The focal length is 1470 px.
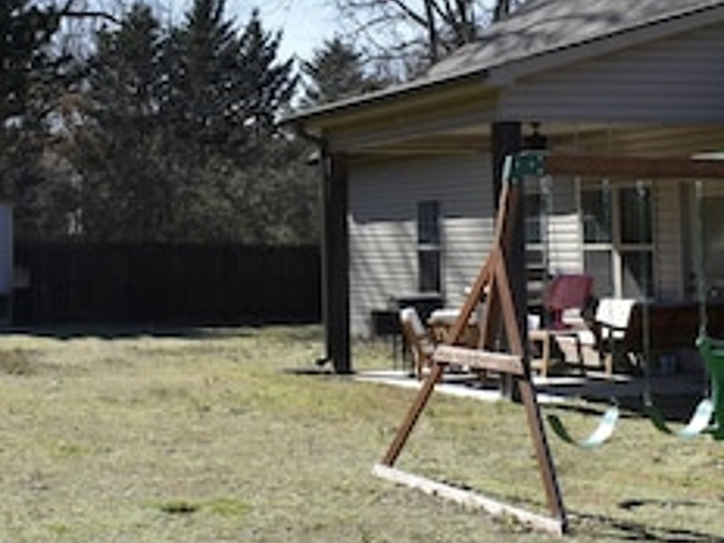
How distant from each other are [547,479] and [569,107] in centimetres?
578

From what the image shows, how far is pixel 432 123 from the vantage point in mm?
14507

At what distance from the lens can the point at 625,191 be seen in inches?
687

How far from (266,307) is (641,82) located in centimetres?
1525

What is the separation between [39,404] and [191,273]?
1465 centimetres

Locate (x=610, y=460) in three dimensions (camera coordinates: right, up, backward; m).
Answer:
(1.67, -1.27, -10.29)

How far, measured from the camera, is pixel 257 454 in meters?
10.1

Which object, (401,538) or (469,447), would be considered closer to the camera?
(401,538)

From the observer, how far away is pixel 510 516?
7927mm

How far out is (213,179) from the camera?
30.5m

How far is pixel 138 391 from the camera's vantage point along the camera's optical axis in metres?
14.0

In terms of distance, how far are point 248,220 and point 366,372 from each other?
14180 millimetres

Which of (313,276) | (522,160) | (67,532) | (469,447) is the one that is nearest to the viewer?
(67,532)

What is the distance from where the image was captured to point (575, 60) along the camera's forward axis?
12.9 m

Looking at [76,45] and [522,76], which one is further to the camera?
[76,45]

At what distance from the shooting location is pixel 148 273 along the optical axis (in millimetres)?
26888

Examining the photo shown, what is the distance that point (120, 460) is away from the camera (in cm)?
957

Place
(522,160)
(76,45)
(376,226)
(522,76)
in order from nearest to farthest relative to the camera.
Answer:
1. (522,160)
2. (522,76)
3. (376,226)
4. (76,45)

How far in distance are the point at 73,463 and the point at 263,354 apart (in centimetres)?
1008

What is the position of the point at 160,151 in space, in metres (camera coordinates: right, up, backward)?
(-4.23, 2.52, -30.50)

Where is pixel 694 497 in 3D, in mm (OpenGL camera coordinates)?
(1921, -1298, -8859)

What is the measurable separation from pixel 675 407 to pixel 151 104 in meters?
22.5

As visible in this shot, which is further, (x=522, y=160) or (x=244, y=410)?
(x=244, y=410)
